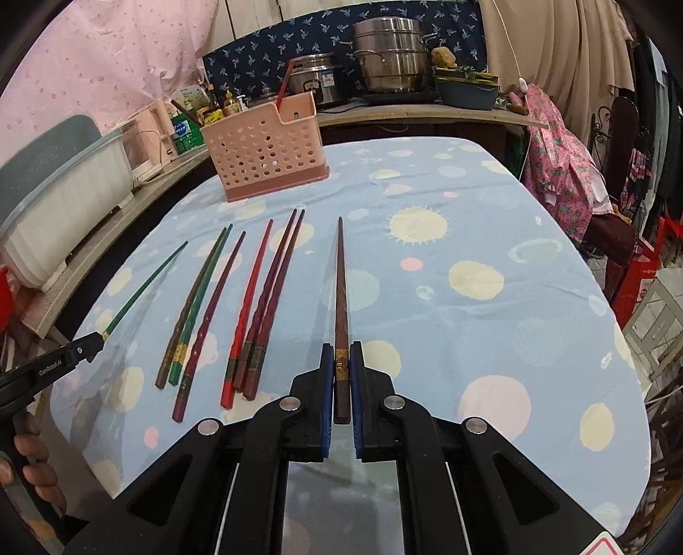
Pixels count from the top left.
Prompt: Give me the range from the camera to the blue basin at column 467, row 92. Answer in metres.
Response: 0.618 metres

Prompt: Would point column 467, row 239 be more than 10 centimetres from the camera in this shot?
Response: Yes

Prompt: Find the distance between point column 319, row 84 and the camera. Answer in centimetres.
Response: 82.1 centimetres

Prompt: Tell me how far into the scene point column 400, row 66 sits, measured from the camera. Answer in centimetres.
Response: 67.8 centimetres

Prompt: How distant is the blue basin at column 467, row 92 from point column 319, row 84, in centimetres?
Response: 56.7 centimetres

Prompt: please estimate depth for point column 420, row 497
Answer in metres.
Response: 0.039 metres

